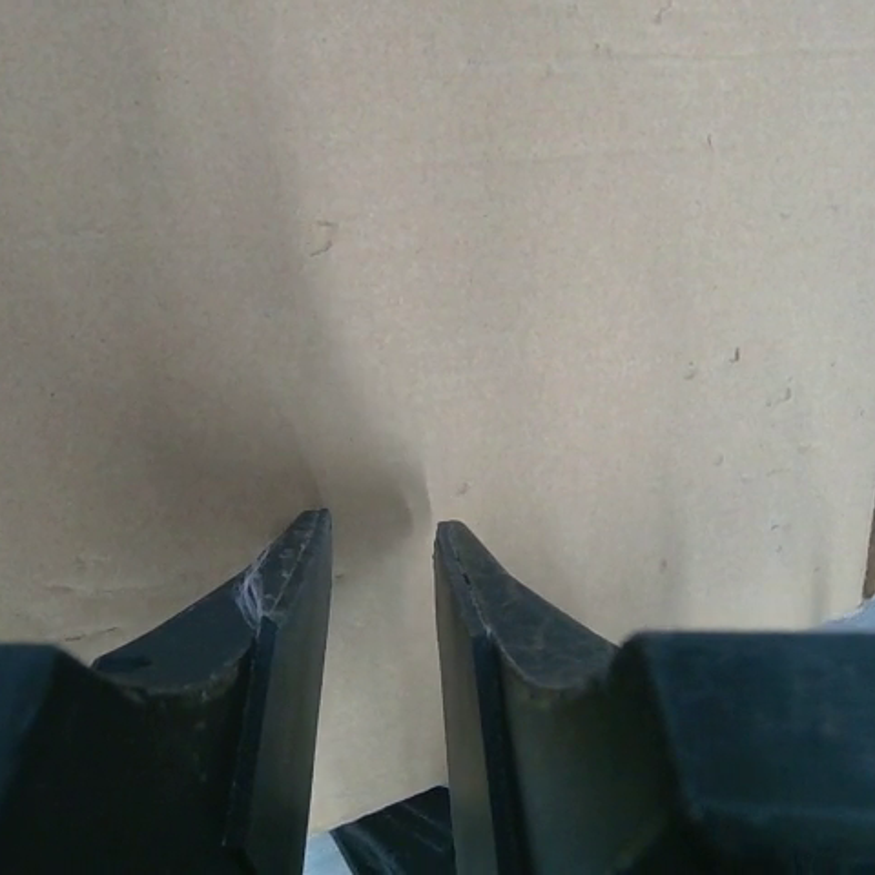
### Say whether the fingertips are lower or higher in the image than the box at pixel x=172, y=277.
The fingertips are lower in the image.

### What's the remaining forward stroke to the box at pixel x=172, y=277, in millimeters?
Looking down the gripper's axis, the fingertips are behind the box at pixel x=172, y=277 by 23 mm.

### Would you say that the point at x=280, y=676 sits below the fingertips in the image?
Yes.

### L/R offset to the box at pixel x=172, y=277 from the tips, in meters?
The lateral move that lines the hand up with the box at pixel x=172, y=277 is 0.037 m left.

